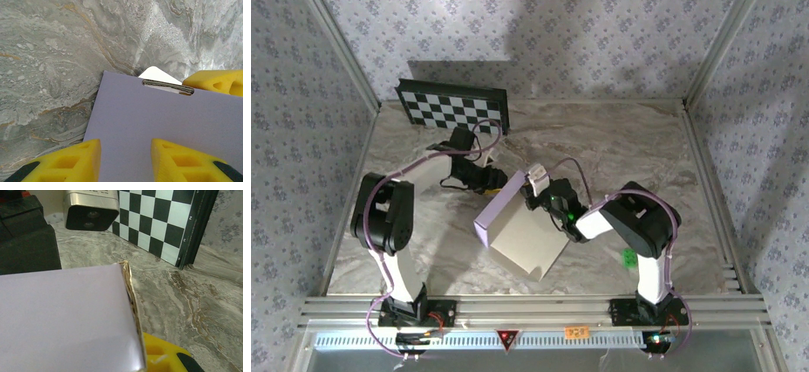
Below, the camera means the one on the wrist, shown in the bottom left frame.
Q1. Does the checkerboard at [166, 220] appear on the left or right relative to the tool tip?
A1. right

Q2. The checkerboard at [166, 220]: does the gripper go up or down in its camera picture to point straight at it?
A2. up

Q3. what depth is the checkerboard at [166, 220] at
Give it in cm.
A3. around 29.0 cm

